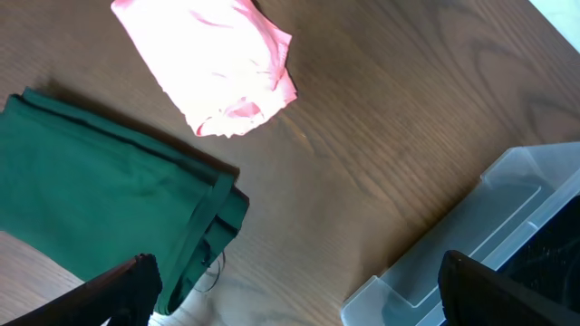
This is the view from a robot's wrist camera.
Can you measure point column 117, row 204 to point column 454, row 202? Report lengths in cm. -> 43cm
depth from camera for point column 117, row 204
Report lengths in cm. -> 32cm
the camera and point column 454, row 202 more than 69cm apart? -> no
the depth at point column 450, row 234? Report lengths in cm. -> 36cm
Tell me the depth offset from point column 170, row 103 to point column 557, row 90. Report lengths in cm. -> 7cm
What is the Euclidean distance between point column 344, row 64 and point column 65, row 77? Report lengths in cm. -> 33cm
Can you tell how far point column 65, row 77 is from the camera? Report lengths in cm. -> 33cm
